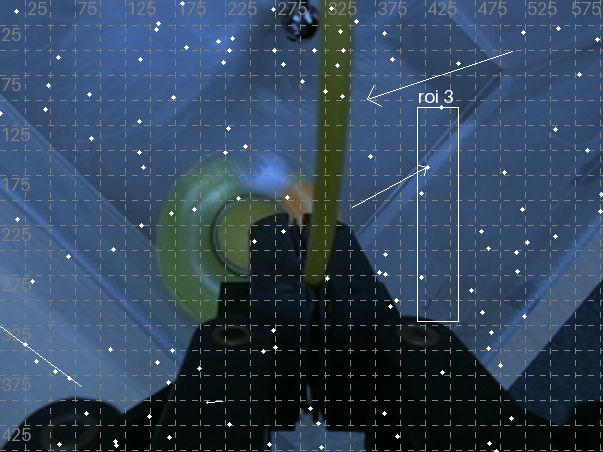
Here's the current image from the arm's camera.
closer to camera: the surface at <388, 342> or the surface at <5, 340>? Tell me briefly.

Going with the surface at <388, 342>.

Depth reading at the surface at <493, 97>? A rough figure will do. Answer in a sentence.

The depth is 0.37 m.

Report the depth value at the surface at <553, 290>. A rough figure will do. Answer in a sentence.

The surface at <553, 290> sits about 0.39 m away.

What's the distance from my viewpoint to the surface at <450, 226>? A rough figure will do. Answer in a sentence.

The surface at <450, 226> sits about 0.27 m away.

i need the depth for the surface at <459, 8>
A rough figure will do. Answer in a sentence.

That's 0.37 m.

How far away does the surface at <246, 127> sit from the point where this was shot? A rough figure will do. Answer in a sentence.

It's roughly 0.35 m from the lens.

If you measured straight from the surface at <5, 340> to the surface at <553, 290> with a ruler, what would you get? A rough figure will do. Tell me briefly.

0.40 m or so.

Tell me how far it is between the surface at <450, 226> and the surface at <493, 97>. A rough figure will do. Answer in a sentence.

I get 0.15 m.

